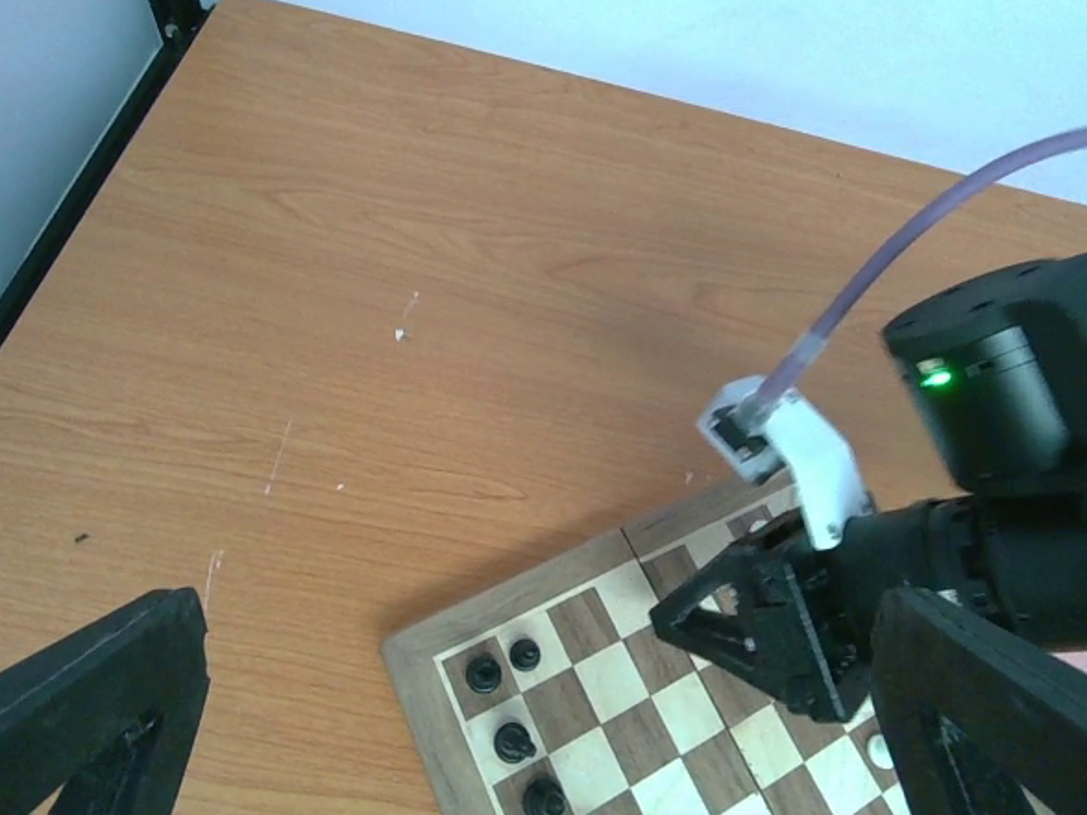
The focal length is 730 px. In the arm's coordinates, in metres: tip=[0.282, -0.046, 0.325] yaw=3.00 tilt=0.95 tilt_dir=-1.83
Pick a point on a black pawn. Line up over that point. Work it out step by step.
Black pawn: at (514, 745)
Spot straight below the gripper: (437, 737)
Gap right in the picture ~ 0.036 m
Gap up in the picture ~ -0.004 m
Picture right, in the arm's axes = (cos(yaw), sin(yaw)) = (cos(3.00), sin(3.00)) = (-0.990, 0.141)
Picture up, in the arm's axes = (-sin(yaw), cos(yaw)) = (-0.141, -0.990)
Move = gap right * picture right + gap up * picture up = 0.036 * (-0.990, 0.141) + (-0.004) * (-0.141, -0.990) = (-0.035, 0.009) m
New position = tip + move = (0.282, -0.046) + (-0.035, 0.009) = (0.247, -0.037) m
Length of the move = sqrt((-0.035)**2 + 0.009**2) = 0.036 m
Lined up before moving (within 0.02 m)? 0.036 >= 0.02, so no
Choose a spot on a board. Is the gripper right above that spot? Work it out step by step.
Board: at (642, 730)
Spot straight below the gripper: (437, 737)
Gap right in the picture ~ 0.100 m
Gap up in the picture ~ 0.004 m
Picture right, in the arm's axes = (cos(yaw), sin(yaw)) = (cos(3.00), sin(3.00)) = (-0.990, 0.141)
Picture up, in the arm's axes = (-sin(yaw), cos(yaw)) = (-0.141, -0.990)
Move = gap right * picture right + gap up * picture up = 0.100 * (-0.990, 0.141) + 0.004 * (-0.141, -0.990) = (-0.100, 0.010) m
New position = tip + move = (0.282, -0.046) + (-0.100, 0.010) = (0.182, -0.036) m
Length of the move = sqrt((-0.100)**2 + 0.010**2) = 0.100 m
Lined up (within 0.02 m)? 0.100 >= 0.02, so no
